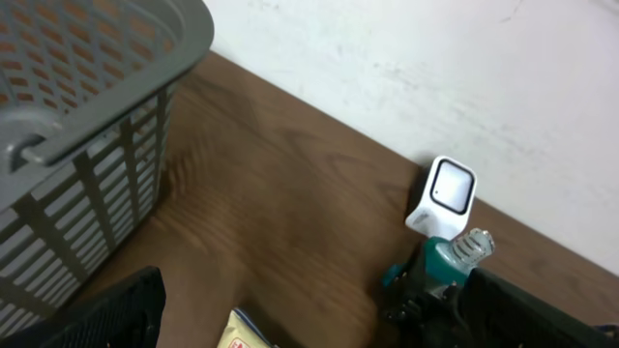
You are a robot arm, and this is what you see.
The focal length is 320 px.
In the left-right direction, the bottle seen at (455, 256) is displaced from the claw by 6.6 inches to the right.
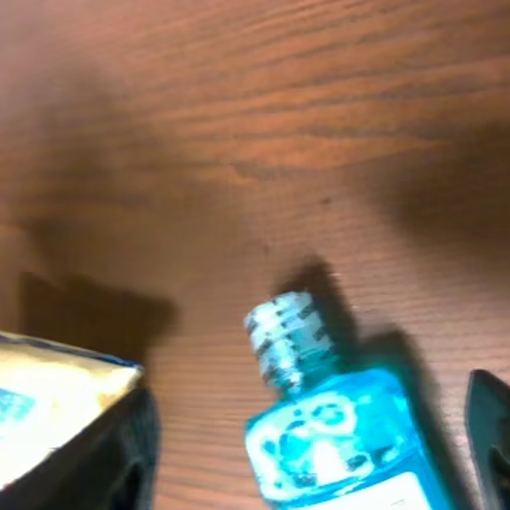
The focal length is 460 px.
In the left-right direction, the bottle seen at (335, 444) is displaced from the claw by 0.5 inches to the right.
